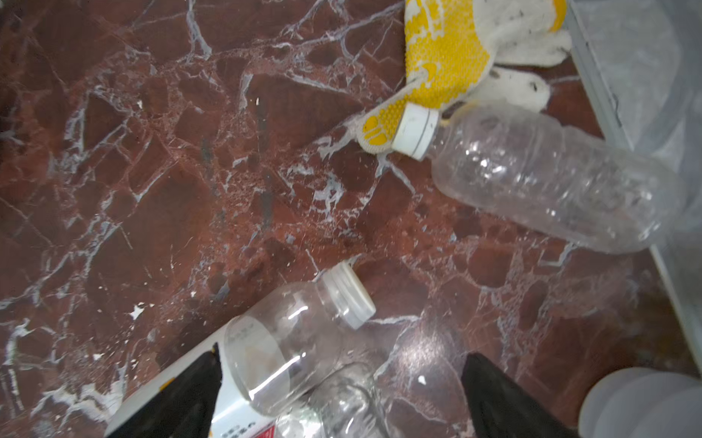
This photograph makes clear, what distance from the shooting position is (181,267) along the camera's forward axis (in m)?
0.21

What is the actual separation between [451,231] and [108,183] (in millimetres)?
289

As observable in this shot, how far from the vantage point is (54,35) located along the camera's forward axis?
0.683 feet

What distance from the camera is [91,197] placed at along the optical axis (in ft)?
0.68

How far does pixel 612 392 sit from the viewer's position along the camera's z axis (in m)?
0.19

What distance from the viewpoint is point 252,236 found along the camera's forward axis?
0.681 ft

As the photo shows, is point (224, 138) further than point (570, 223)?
Yes

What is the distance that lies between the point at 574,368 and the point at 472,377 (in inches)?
7.26

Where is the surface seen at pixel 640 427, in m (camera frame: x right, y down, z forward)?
(0.174, 0.117, 0.163)

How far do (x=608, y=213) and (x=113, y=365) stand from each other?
1.214ft

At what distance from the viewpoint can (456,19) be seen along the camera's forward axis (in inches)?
7.48

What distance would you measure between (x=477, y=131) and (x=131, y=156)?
10.48 inches

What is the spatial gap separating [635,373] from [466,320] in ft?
0.39

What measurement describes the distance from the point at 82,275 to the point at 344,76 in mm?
273

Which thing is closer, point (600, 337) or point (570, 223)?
point (570, 223)

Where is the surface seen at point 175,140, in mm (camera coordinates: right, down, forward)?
(-148, -62, 208)

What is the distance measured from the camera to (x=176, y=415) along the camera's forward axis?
68 mm

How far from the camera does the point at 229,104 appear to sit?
208 millimetres

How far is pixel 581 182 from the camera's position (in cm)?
14.8

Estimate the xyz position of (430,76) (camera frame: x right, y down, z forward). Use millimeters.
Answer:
(59, -100, 194)

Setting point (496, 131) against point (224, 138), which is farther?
point (224, 138)
